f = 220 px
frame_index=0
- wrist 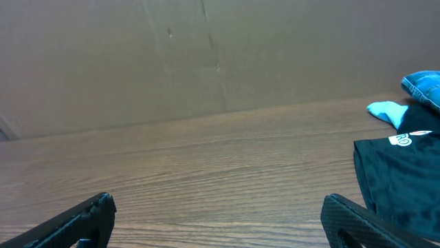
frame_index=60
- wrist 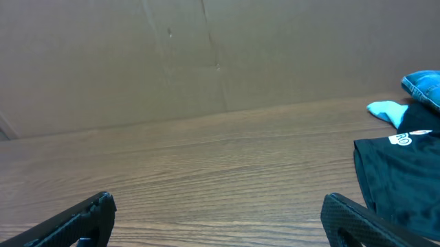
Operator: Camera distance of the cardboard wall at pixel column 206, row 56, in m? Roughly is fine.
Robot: Roughly 0.58 meters
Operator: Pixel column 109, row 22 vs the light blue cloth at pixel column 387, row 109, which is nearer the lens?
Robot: The light blue cloth at pixel column 387, row 109
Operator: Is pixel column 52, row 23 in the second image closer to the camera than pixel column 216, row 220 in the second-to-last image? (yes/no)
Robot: No
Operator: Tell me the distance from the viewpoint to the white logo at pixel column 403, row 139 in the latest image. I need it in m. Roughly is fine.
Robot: Roughly 0.34 meters
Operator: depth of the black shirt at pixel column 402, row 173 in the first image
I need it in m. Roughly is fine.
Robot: Roughly 0.30 meters
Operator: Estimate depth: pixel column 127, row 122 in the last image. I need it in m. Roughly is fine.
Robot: Roughly 0.72 meters
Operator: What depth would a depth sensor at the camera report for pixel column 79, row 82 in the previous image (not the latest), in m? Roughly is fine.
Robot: Roughly 0.68 meters
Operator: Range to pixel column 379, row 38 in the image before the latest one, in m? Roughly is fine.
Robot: Roughly 0.50 meters
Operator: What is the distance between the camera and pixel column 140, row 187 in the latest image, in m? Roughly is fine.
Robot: Roughly 0.41 meters
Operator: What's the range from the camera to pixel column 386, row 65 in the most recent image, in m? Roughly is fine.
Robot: Roughly 0.52 meters
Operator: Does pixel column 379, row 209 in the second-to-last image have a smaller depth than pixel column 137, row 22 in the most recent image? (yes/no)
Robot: Yes
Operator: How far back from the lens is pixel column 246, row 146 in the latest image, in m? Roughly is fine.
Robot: Roughly 0.46 meters
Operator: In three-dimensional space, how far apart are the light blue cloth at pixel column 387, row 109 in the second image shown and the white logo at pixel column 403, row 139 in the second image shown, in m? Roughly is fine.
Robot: Roughly 0.12 meters
